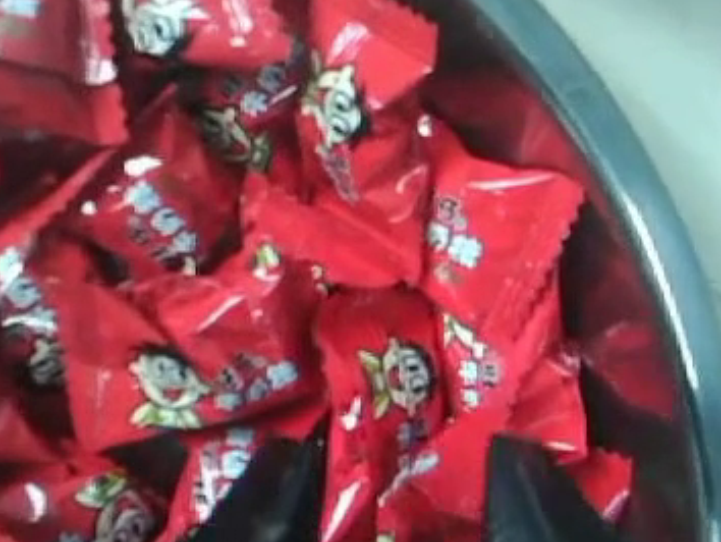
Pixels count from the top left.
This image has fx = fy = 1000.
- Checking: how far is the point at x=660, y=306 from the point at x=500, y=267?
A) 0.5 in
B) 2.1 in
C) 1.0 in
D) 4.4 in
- C
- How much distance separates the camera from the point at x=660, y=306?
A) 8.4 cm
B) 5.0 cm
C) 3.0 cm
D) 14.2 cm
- D
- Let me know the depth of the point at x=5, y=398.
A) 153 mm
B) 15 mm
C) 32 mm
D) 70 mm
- A
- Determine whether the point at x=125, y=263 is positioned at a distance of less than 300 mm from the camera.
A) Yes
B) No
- A
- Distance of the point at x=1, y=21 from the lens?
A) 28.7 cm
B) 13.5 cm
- B
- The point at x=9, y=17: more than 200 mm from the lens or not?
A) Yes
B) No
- B
